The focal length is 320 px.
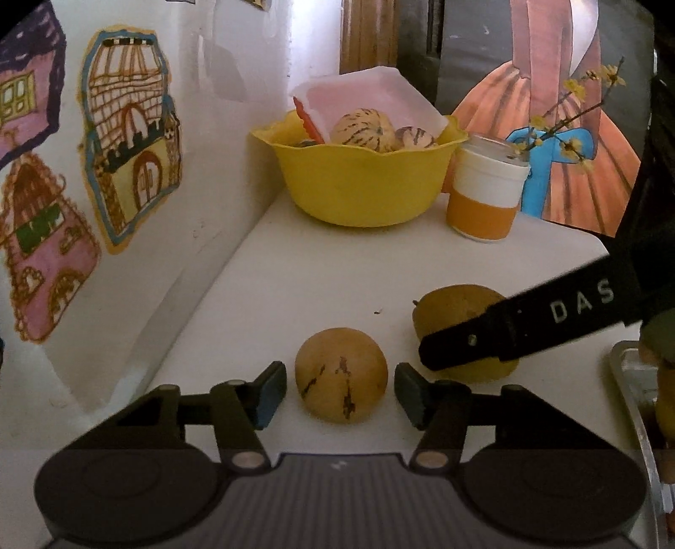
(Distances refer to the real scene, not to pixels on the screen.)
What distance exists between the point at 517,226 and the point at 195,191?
0.369 m

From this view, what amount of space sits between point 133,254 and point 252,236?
0.557 feet

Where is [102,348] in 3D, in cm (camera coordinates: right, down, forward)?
(-10.0, 2.3, 10.3)

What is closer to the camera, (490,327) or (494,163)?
(490,327)

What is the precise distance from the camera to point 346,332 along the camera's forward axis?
150mm

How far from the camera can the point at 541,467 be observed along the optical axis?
0.157 feet

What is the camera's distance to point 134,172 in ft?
0.372

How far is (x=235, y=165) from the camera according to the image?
24.3cm

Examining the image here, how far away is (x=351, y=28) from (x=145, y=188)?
1.142ft

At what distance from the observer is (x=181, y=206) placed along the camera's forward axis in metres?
0.166

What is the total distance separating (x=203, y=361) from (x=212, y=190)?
12.3 cm

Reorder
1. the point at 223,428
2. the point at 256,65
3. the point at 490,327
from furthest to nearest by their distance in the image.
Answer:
the point at 256,65 → the point at 490,327 → the point at 223,428

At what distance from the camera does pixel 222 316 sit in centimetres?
20.2

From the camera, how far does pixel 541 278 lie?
26.2 centimetres

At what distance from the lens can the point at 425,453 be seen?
6.1 cm

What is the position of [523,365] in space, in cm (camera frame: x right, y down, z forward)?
(12.1, 4.7, 17.8)

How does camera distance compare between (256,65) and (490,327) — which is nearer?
(490,327)

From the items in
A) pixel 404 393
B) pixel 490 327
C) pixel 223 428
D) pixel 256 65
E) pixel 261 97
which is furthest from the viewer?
pixel 261 97

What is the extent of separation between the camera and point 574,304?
0.222 feet

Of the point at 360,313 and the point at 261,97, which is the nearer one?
the point at 360,313

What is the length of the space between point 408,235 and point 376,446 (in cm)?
21.9

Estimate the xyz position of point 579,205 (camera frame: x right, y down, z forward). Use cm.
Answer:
(59.3, -21.9, 58.3)

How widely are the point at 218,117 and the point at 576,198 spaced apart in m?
0.771
